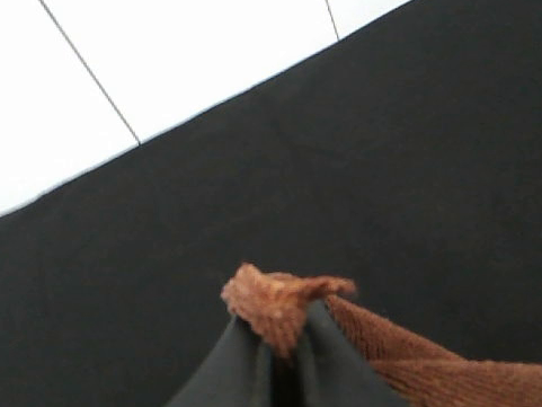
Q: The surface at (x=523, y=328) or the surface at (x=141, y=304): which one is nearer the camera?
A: surface at (x=523, y=328)
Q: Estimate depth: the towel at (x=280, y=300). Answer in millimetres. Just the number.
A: 107
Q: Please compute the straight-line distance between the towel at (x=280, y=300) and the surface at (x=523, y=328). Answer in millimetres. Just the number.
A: 477
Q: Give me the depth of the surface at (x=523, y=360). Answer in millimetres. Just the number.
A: 497
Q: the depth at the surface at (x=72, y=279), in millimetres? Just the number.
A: 786
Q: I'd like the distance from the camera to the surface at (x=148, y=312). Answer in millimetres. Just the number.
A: 691
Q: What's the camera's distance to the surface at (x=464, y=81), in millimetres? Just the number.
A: 768
